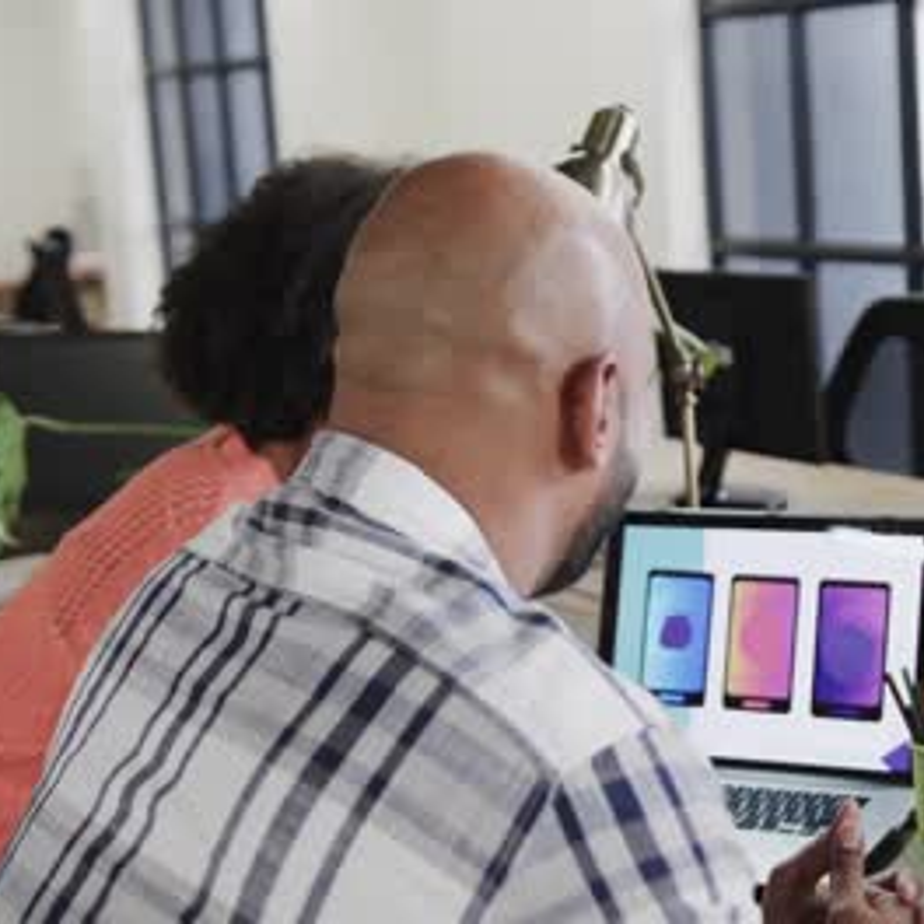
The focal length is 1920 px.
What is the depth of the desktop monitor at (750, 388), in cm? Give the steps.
Opposite edges: (669, 270), (714, 504)
Physical size ≈ 35.2 cm
Size in pixels = sqrt((714 - 669)^2 + (504 - 270)^2) = 238 px
Distance = focal length * physical size / size in pixels = 1920 * 35.2 / 238 = 284.0 cm
